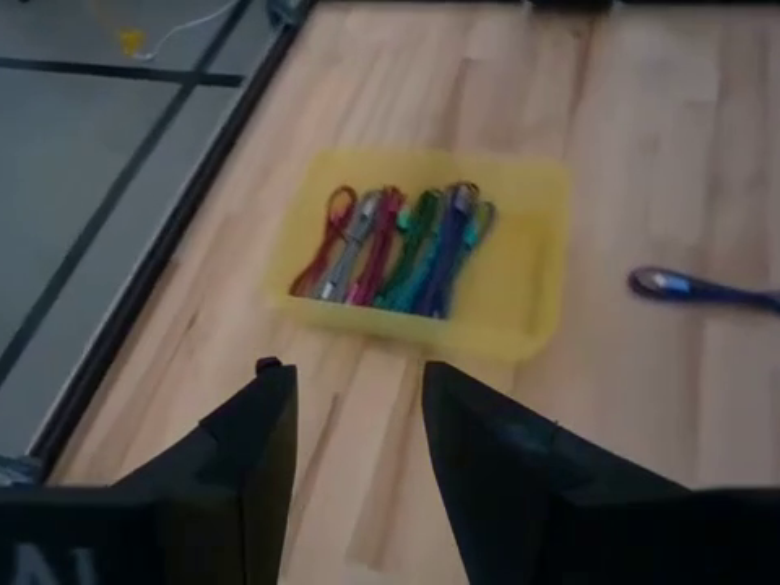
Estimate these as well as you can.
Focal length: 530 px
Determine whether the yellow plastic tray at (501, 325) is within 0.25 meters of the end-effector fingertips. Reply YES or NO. NO
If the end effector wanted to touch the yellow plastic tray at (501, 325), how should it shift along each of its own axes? right: 0.157 meters, down: 0.136 meters, forward: 0.355 meters
